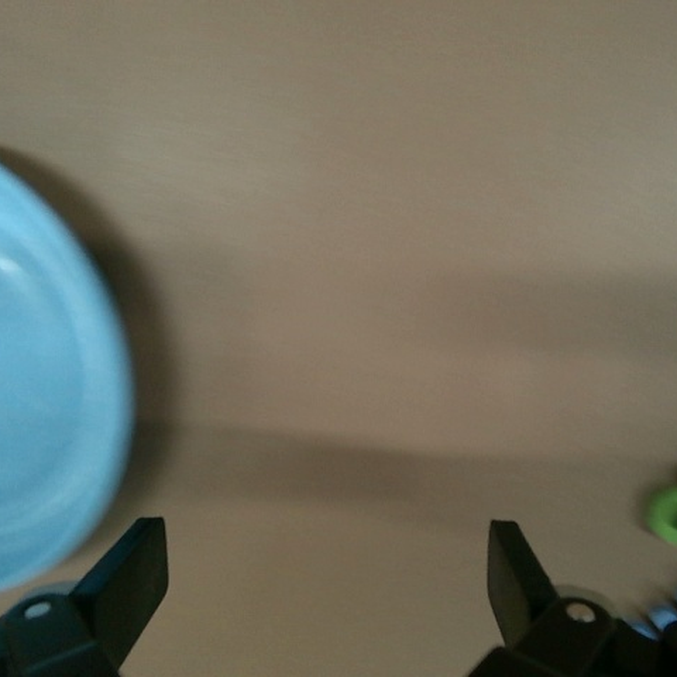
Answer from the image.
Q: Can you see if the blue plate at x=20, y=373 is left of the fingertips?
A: Yes
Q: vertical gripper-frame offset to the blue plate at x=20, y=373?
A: Shift 43 mm up to line up.
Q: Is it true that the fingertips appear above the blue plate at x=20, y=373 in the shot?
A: No.
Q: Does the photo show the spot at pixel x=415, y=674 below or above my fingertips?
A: The spot at pixel x=415, y=674 appears below the fingertips in the photo.
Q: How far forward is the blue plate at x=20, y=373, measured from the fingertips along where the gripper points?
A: Looks like 75 mm.
